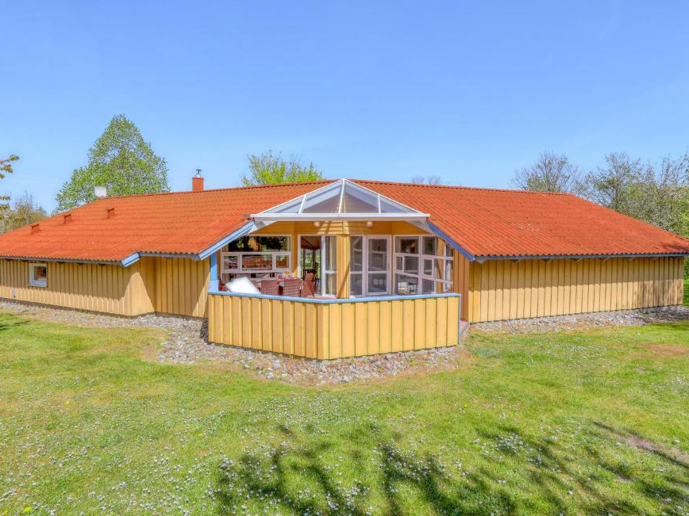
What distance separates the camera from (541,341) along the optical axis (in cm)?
1055

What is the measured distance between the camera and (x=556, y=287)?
41.7 ft

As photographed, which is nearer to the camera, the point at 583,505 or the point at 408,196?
the point at 583,505

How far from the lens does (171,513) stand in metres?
4.00

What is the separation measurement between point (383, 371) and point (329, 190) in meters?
6.13

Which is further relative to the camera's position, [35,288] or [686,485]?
[35,288]

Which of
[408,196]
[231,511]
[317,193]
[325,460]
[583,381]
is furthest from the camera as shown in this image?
[408,196]

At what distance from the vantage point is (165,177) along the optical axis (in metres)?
40.6

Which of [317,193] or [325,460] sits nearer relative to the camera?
[325,460]

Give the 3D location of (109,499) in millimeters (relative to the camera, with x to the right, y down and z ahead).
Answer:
(-2452, 2531, 4222)

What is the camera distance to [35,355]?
9.24 metres

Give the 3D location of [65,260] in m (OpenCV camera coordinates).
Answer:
(-9.28, 0.08, 13.44)

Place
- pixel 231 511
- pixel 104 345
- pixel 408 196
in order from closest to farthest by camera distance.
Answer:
pixel 231 511, pixel 104 345, pixel 408 196

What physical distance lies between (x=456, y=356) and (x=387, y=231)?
6066 millimetres

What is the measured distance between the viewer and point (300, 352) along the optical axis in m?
8.39

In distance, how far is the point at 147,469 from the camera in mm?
4757

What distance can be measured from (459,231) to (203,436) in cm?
906

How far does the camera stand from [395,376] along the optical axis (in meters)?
7.94

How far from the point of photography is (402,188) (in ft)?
52.8

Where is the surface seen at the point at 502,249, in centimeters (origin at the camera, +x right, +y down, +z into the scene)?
(456, -25, 1157)

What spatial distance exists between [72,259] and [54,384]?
7.11m

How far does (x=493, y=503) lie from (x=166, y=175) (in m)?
42.8

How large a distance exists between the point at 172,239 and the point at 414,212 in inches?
298
